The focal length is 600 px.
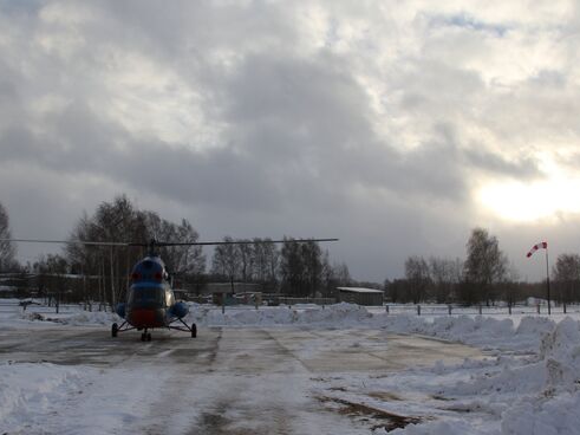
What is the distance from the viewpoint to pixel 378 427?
7.98 m

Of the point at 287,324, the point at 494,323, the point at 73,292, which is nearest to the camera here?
the point at 494,323

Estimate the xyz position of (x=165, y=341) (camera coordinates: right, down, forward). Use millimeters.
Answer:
(-4841, 4818, 23356)

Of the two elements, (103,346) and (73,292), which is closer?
(103,346)

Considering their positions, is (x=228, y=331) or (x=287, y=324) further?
(x=287, y=324)

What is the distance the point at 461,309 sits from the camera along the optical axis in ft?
224

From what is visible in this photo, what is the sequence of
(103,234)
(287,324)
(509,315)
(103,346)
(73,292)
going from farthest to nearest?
(73,292), (103,234), (509,315), (287,324), (103,346)

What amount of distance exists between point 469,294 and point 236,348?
210 feet

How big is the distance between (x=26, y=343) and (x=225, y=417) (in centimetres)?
1504

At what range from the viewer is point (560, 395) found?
771 cm

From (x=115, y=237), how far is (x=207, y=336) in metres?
32.1

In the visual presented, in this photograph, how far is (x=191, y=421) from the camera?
325 inches

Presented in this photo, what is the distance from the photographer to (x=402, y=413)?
29.4ft

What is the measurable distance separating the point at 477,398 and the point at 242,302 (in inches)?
2724

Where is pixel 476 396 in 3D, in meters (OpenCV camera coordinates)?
(3.09, 2.98, 10.20)

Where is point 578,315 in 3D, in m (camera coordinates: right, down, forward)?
(22.51, 7.63, 48.42)

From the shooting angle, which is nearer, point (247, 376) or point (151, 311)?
point (247, 376)

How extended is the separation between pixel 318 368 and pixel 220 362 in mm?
2764

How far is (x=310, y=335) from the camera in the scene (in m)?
28.2

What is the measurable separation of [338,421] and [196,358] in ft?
29.7

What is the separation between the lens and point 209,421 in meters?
8.29

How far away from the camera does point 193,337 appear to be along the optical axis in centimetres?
2522

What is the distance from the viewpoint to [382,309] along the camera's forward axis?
219 ft
